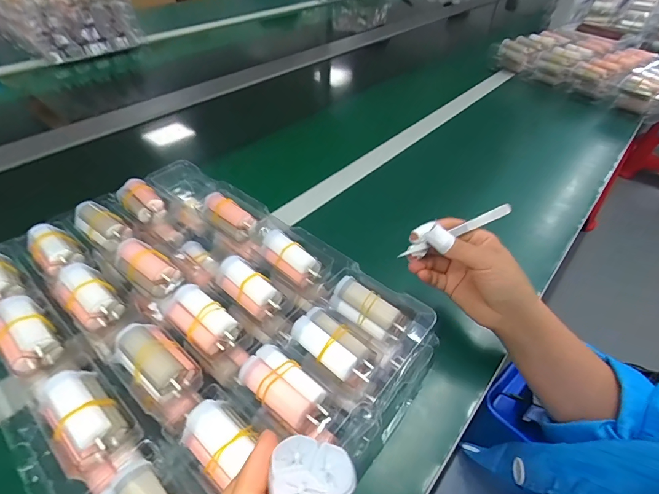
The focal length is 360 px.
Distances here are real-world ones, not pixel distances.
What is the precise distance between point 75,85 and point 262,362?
1036 millimetres

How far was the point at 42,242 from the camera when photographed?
1.197ft

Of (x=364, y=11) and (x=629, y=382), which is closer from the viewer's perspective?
(x=629, y=382)

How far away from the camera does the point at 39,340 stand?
284 millimetres

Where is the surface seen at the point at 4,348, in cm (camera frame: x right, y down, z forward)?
(-25.2, 7.8, 28.0)

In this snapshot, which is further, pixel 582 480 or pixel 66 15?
pixel 66 15

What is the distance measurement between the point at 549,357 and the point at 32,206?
92.2 centimetres

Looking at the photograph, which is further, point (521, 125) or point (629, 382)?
point (521, 125)

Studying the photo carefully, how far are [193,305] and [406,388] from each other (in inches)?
7.66

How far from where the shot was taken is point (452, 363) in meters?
0.389

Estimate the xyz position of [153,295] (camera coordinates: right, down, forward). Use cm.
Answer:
(-16.4, 4.5, 33.6)

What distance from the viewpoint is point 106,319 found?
0.313m

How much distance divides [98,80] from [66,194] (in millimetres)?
380

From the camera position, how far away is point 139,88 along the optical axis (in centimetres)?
103.2

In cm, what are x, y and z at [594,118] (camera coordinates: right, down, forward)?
(58.9, -28.5, 80.5)

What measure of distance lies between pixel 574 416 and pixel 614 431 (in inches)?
1.25

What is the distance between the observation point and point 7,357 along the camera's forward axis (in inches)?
10.81

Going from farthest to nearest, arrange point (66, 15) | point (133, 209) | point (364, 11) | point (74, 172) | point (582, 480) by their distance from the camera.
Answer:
point (364, 11), point (66, 15), point (74, 172), point (133, 209), point (582, 480)

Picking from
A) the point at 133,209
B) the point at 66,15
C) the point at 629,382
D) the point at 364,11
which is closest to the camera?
the point at 629,382

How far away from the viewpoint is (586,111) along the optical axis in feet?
2.676

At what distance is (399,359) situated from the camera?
32.8cm

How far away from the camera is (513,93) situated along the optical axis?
875 mm

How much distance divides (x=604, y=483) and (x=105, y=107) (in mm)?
1222
